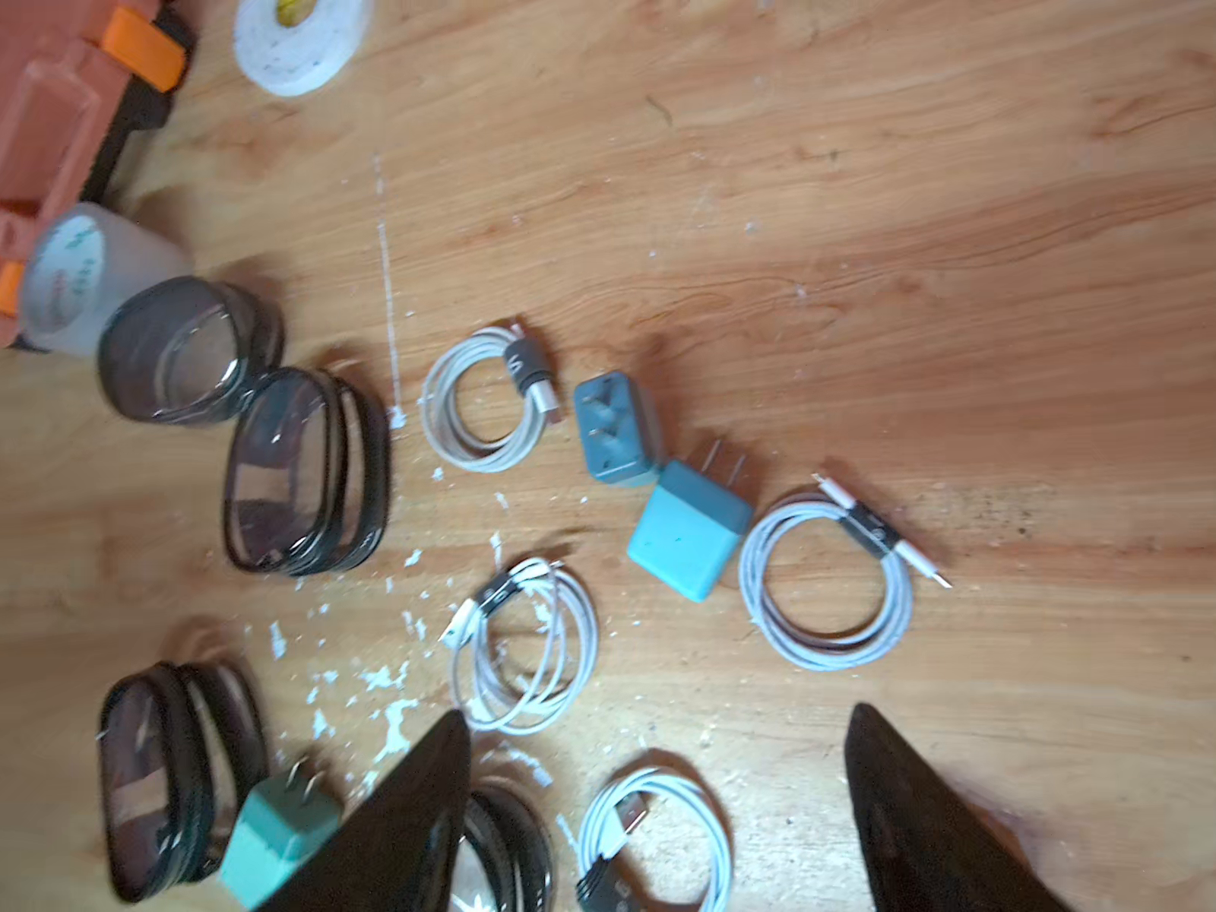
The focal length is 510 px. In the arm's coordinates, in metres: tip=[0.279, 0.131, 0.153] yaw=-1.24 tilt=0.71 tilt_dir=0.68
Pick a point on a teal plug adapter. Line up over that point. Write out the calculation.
Teal plug adapter: pixel (695, 517)
Spot straight below the gripper: (752, 629)
Gap right in the picture ≈ -0.020 m
Gap up in the picture ≈ 0.045 m
Picture right, in the arm's axes = (cos(yaw), sin(yaw)) = (cos(-1.24), sin(-1.24)) = (0.325, -0.946)
Picture up, in the arm's axes = (-sin(yaw), cos(yaw)) = (0.946, 0.325)
Move = gap right · picture right + gap up · picture up = -0.020 · (0.325, -0.946) + 0.045 · (0.946, 0.325) = (0.036, 0.034) m
Goal = tip + move = (0.279, 0.131) + (0.036, 0.034) = (0.315, 0.165) m
Length of the move = √(0.036² + 0.034²) = 0.050 m
Lined up before the move (within 0.02 m)? 0.050 ≥ 0.02, so no
